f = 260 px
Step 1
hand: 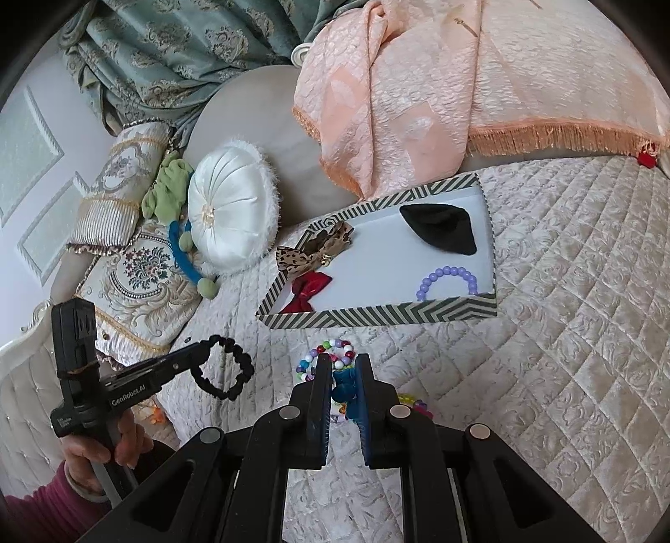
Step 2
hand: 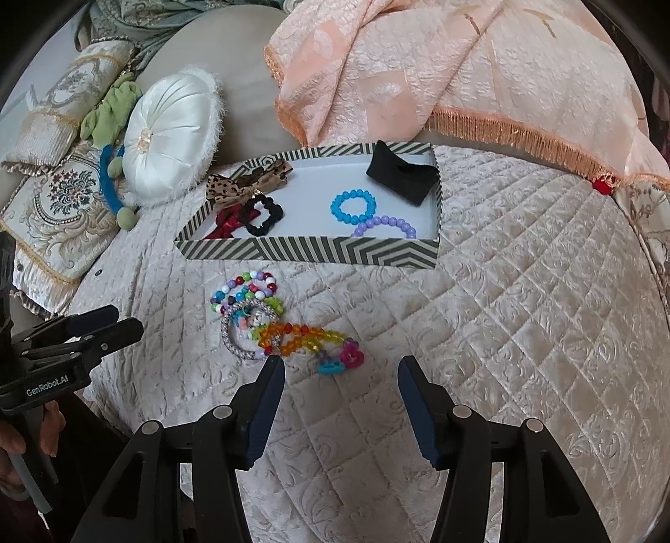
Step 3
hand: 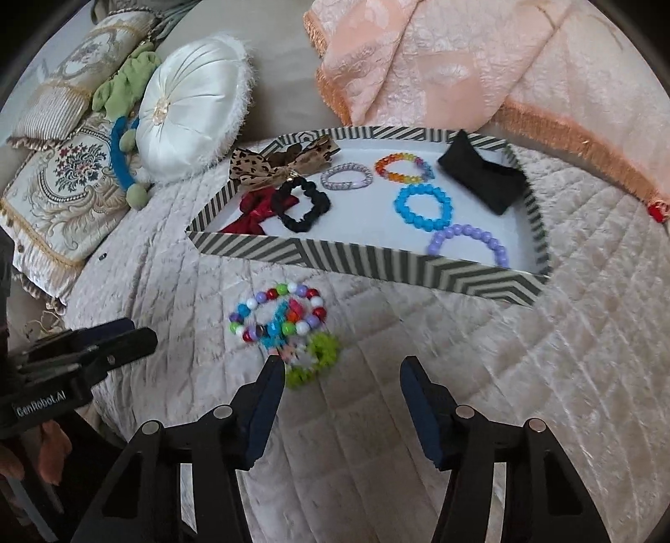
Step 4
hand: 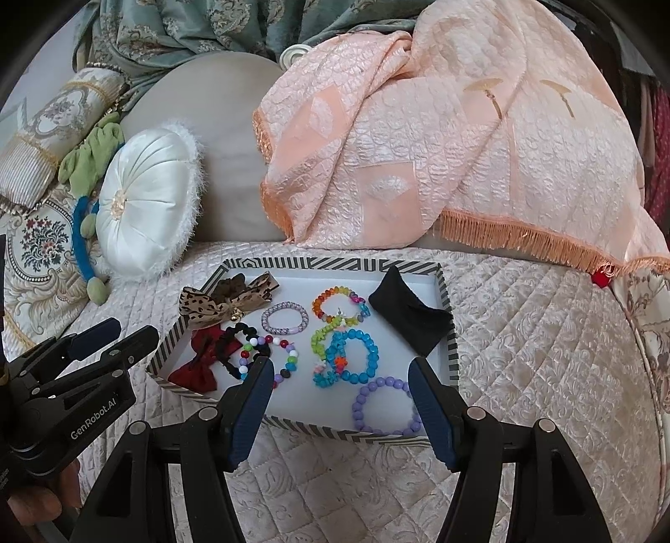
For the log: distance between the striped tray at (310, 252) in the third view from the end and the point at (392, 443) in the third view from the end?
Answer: Approximately 18.3 cm.
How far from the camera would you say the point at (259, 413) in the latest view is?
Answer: Approximately 9.1 cm.
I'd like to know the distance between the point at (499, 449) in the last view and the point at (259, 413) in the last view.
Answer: I'd say 8.6 cm.
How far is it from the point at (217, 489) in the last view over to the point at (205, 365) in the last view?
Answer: Estimated: 25.7 cm.
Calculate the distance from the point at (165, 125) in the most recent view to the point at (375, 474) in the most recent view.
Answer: About 74.3 cm.
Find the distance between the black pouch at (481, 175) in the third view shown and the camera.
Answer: Approximately 19.7 cm.
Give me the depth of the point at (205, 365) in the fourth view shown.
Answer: 26.6 cm, roughly.
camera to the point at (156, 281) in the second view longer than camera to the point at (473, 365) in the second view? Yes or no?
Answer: Yes.
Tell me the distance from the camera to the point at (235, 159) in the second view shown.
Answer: Close to 59.3 cm.
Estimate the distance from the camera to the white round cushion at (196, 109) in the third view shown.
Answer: That's 34.3 cm.
